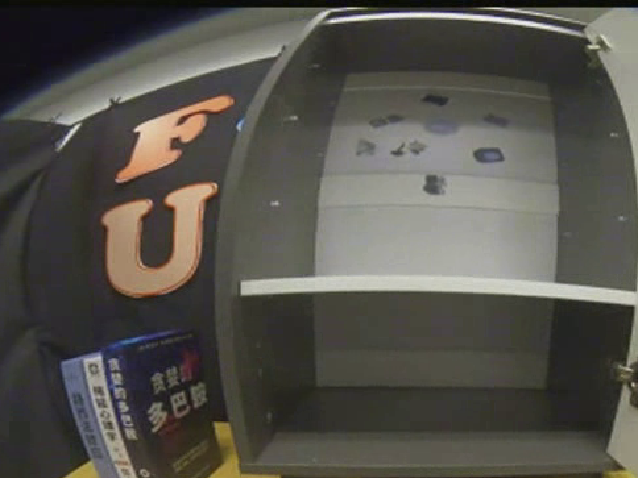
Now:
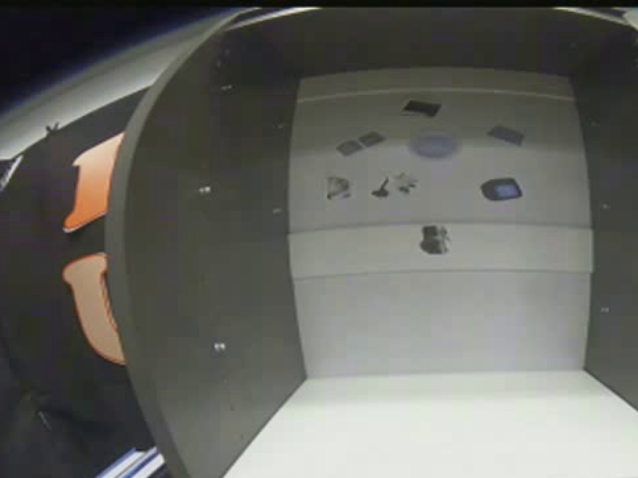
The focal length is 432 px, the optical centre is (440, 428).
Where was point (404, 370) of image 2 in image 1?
[399, 286]
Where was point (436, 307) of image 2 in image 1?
[432, 235]
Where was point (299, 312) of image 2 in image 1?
[317, 232]
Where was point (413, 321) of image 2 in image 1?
[411, 245]
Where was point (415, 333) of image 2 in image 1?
[413, 255]
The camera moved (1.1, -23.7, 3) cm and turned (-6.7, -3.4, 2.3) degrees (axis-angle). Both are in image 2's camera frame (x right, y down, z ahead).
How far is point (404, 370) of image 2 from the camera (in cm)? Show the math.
Match in image 1: (399, 286)
Lens distortion: too large to triangulate
Depth by eye ≈ 58.4 cm
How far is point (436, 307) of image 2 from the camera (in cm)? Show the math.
Match in image 1: (432, 235)
Lens distortion: too large to triangulate
Depth by eye ≈ 54.3 cm
